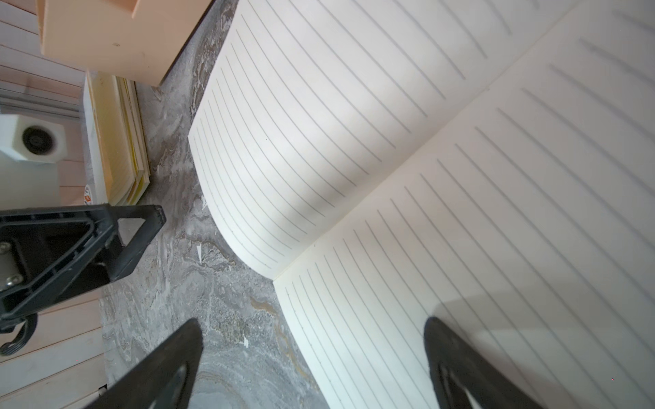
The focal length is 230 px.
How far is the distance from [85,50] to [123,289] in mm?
375

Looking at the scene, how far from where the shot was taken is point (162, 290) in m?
0.299

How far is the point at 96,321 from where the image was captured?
1.972 ft

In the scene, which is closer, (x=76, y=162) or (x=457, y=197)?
(x=457, y=197)

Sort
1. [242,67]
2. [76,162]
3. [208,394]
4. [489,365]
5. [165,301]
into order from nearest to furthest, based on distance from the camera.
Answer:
1. [489,365]
2. [242,67]
3. [208,394]
4. [165,301]
5. [76,162]

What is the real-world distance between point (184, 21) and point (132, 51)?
6.3cm

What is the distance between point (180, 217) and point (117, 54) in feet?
0.528

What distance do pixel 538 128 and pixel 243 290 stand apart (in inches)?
7.90

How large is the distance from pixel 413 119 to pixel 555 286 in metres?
0.074

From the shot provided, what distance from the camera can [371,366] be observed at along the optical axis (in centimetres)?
12.3

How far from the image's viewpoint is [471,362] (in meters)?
0.070

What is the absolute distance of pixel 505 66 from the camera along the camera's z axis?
83 millimetres

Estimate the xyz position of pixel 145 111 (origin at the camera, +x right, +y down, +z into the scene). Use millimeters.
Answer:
(-234, -117, 317)

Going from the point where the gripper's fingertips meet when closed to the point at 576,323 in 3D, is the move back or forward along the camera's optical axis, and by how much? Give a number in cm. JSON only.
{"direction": "back", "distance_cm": 1.9}

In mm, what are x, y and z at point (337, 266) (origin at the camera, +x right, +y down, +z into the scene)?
(13, 35, 132)

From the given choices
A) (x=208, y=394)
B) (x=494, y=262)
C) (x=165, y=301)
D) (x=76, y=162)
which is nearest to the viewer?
(x=494, y=262)

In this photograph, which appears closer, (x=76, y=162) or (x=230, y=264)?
(x=230, y=264)

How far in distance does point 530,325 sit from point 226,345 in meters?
0.221

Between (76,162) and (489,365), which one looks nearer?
(489,365)

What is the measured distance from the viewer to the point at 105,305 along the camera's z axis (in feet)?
1.680

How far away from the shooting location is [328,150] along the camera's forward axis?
109mm

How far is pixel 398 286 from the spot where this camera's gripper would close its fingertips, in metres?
0.045

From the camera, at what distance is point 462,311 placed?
9.6 cm

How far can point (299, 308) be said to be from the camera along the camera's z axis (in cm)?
15.3

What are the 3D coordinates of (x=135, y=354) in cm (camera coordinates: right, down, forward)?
(-30.4, 24.1, 38.7)

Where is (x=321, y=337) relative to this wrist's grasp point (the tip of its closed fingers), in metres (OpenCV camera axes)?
(0.003, 0.028, 0.047)

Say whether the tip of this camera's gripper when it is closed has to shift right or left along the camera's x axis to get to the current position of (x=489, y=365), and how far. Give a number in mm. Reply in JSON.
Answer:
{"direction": "right", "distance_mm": 51}
